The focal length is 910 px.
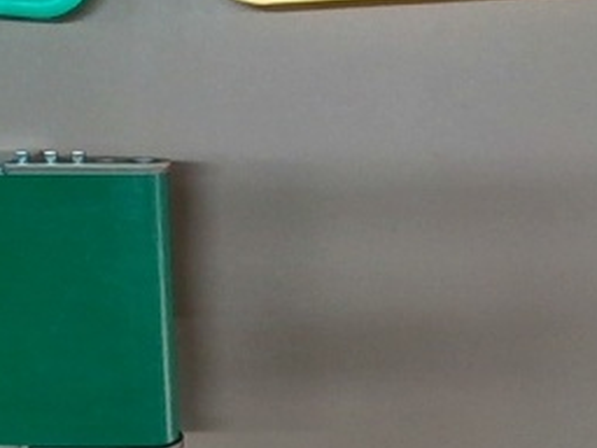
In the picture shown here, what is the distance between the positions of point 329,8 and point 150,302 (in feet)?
0.615

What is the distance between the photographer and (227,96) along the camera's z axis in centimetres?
51.6

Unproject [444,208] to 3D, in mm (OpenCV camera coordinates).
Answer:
(85, -9, 521)

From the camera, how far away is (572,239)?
520 mm

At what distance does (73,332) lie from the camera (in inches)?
18.88

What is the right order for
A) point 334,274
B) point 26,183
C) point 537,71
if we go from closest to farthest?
point 26,183, point 537,71, point 334,274

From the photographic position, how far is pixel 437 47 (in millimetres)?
502

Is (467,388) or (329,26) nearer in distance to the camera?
(329,26)

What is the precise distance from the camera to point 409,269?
0.531 metres

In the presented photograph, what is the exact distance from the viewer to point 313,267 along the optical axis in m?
0.534

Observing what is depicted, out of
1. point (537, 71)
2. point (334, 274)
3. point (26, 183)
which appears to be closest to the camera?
point (26, 183)

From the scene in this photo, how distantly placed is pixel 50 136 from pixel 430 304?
242mm

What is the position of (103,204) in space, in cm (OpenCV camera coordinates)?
(-9.8, -1.0, 46.5)

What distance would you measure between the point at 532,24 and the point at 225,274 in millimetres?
227

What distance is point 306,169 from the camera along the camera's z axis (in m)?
0.522

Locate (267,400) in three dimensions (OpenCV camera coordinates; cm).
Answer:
(-1.9, 10.8, 55.5)

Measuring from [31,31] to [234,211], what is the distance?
0.151m

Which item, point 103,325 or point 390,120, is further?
point 390,120

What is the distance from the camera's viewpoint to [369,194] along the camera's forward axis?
52.2 cm

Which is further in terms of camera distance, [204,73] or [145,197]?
[204,73]

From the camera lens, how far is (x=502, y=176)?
1.689ft

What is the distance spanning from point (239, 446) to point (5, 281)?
181 mm

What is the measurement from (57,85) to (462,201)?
0.241m
